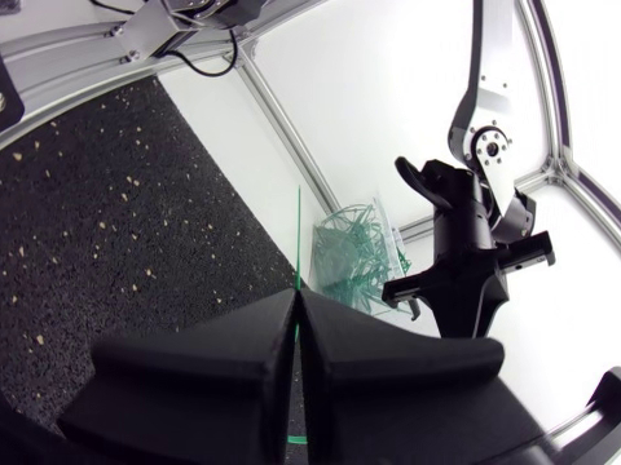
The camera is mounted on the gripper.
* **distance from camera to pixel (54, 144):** 158 mm
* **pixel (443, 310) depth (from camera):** 201 mm
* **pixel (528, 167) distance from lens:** 734 mm
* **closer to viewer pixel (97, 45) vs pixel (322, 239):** Pixel (97, 45)
